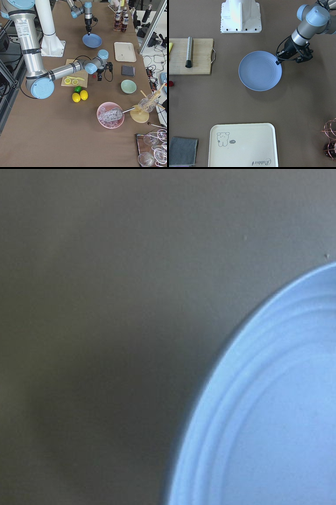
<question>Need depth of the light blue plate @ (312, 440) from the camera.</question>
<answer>8.1 in</answer>
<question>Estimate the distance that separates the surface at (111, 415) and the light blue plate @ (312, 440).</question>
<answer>4.0 in</answer>
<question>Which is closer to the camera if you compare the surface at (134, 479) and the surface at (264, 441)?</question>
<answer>The surface at (264, 441)</answer>
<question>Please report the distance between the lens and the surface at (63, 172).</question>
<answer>7.8 in</answer>
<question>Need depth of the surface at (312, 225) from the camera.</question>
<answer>10.6 in</answer>
